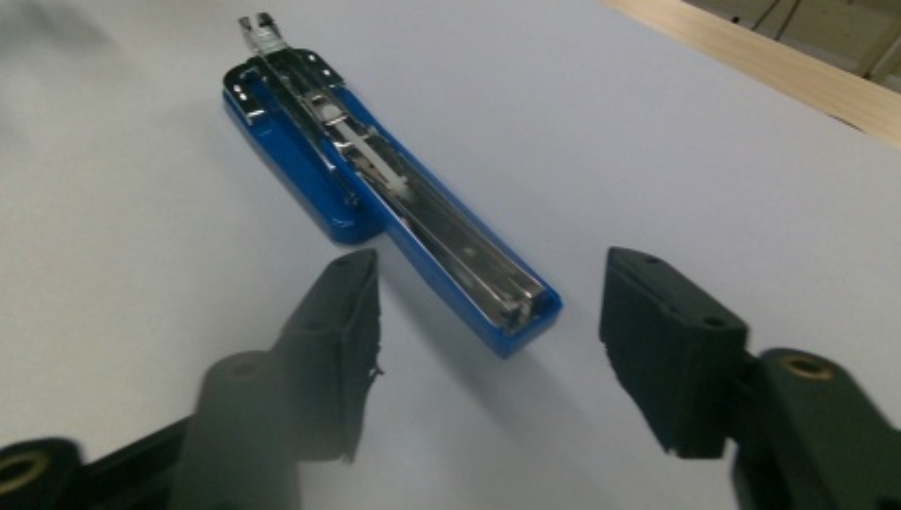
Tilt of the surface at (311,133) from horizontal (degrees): 67
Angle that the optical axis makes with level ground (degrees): 53
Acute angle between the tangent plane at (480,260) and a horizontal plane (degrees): 11
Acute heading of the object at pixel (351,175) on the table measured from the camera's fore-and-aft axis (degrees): 41
